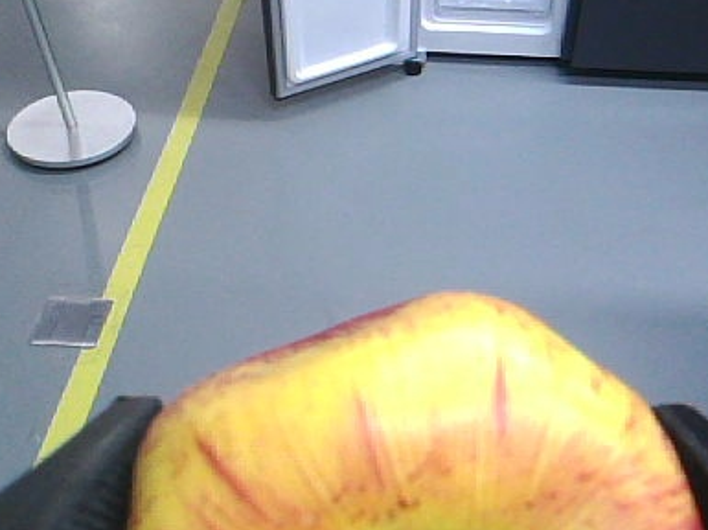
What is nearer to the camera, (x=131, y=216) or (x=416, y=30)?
(x=131, y=216)

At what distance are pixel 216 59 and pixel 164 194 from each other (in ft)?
1.764

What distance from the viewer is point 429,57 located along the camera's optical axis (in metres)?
2.297

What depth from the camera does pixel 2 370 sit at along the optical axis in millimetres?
1599

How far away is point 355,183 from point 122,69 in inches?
29.33

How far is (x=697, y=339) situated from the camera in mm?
1608

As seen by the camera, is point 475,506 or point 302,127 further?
point 302,127

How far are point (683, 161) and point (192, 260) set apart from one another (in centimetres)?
108.4

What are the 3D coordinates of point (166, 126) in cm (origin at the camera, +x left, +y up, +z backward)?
(42.9, 31.9, -210.5)

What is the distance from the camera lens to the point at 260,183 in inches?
76.71

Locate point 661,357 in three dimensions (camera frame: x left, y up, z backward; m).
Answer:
(-0.541, -0.165, -1.579)

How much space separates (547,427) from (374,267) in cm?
166.2

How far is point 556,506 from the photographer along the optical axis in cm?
9.0

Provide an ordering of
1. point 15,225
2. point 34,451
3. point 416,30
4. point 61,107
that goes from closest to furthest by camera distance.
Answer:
point 34,451 < point 15,225 < point 61,107 < point 416,30

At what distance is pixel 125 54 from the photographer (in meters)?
2.342

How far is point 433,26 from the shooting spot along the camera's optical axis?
7.333 feet

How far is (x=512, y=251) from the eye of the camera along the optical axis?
178.0cm

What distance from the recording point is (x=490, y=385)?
0.092 m

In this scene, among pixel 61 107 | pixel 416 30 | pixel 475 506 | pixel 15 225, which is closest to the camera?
pixel 475 506

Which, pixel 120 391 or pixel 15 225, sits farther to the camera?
pixel 15 225

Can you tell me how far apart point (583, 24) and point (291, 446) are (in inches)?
85.55

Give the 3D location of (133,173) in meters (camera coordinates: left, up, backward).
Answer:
(0.472, 0.196, -1.979)

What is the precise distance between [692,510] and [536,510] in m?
0.017
